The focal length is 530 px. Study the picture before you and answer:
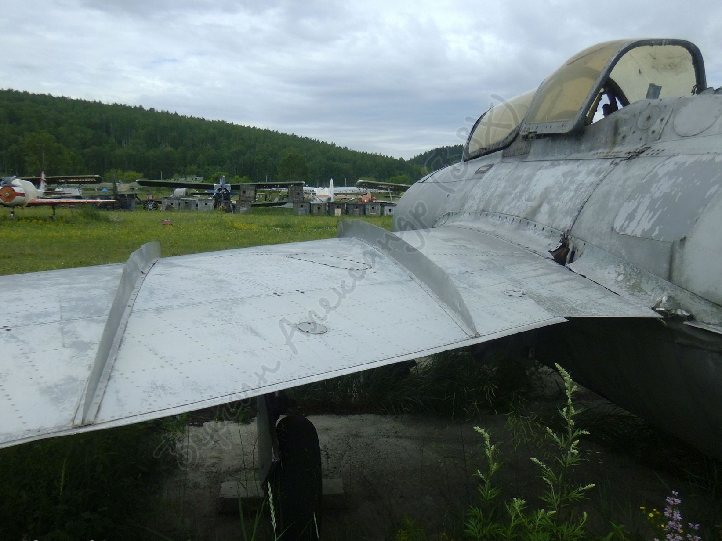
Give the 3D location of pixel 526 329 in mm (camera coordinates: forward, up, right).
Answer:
(2405, -266, 739)

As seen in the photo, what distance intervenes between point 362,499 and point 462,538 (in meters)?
0.89

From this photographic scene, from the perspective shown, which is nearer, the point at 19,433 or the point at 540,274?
the point at 19,433

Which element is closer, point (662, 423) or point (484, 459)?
point (662, 423)

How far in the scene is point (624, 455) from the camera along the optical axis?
4.11 m

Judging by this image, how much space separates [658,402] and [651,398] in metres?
0.04

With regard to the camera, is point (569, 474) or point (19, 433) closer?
point (19, 433)

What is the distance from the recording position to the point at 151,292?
8.17 ft

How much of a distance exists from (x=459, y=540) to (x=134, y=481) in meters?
2.07

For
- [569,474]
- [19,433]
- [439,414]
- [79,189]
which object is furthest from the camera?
[79,189]

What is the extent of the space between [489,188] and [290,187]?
39.4m

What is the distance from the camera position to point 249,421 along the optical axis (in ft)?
15.4

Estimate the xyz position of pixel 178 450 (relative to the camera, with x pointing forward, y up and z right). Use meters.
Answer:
(4.14, -1.44, -1.46)

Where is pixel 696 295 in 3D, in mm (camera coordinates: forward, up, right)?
(2428, -112, 1489)

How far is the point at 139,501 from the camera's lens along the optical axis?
3288 mm

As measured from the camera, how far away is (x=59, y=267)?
10050mm

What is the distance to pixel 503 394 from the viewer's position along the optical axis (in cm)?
517

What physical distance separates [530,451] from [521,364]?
136cm

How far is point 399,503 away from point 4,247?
43.1 ft

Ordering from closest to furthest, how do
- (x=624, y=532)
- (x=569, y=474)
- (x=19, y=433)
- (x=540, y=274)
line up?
(x=19, y=433), (x=624, y=532), (x=540, y=274), (x=569, y=474)

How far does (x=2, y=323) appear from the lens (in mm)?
1986

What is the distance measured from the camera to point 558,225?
11.6ft

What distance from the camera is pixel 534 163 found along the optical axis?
4.36 metres
